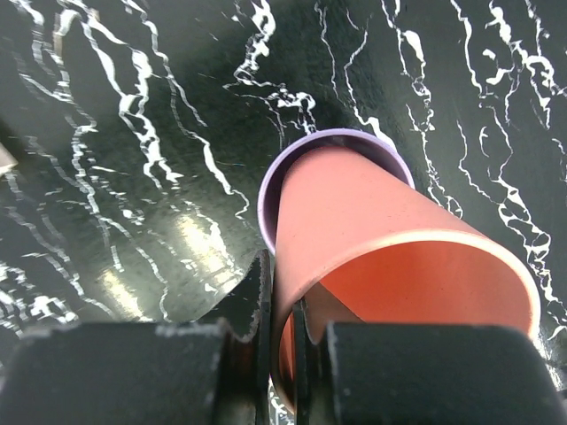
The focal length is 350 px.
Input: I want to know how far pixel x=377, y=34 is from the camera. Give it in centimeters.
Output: It's about 28.1cm away.
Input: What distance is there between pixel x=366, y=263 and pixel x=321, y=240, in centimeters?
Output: Roughly 8.7cm.
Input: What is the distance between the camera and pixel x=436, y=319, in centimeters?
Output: About 14.3cm from the camera.
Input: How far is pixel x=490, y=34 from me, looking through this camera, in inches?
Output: 11.2in or so.
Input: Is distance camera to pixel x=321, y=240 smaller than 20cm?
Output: Yes.
